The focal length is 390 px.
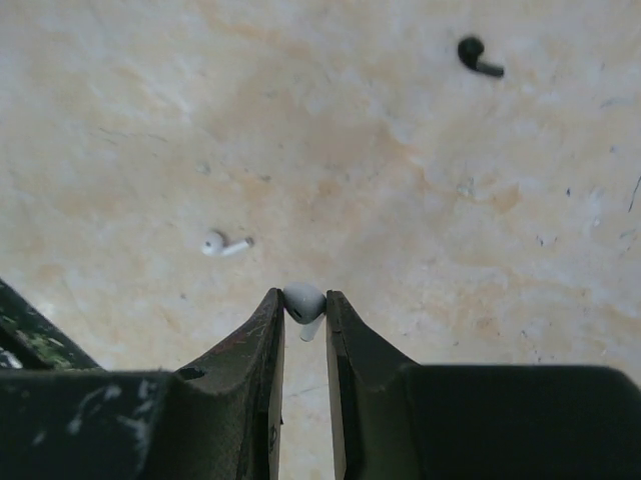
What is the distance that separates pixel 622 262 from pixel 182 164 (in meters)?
0.29

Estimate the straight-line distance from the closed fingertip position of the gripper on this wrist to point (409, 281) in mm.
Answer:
125

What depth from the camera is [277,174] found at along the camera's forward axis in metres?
0.26

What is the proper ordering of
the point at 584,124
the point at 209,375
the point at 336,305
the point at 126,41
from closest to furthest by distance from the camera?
the point at 209,375, the point at 336,305, the point at 584,124, the point at 126,41

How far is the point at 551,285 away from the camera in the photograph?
248 mm

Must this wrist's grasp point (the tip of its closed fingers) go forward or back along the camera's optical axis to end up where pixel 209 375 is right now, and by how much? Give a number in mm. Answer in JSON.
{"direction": "back", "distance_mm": 78}

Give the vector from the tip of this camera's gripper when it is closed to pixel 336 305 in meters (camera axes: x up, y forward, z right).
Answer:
(0.001, -0.026, 0.009)

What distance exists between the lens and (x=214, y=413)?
44mm

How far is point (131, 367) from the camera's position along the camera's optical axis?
286mm

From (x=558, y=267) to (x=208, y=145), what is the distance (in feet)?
0.79

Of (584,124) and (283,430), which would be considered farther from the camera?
(283,430)

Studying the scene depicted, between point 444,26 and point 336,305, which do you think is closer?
point 336,305

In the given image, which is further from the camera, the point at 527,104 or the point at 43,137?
the point at 43,137

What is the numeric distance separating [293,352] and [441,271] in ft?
0.37

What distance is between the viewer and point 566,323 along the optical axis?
0.820 feet

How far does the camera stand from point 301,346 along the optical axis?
27.0 centimetres

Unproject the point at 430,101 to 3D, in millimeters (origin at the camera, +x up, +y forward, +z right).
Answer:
(88, 243, 68)

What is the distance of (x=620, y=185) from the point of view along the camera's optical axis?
23.7 cm

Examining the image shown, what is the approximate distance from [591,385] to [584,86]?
264 millimetres

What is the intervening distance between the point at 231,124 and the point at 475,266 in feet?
0.60

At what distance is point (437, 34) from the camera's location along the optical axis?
0.24 m

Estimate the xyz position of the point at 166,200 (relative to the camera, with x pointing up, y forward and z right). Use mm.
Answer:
(29, 268, -105)

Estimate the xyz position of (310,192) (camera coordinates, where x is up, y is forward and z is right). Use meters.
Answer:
(0.033, 0.257, -0.006)

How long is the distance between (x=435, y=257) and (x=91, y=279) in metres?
0.24

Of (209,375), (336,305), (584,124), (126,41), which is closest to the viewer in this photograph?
(209,375)

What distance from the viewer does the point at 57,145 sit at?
272 millimetres

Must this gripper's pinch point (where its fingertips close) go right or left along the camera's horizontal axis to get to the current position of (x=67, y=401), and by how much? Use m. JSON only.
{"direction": "left", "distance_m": 0.017}
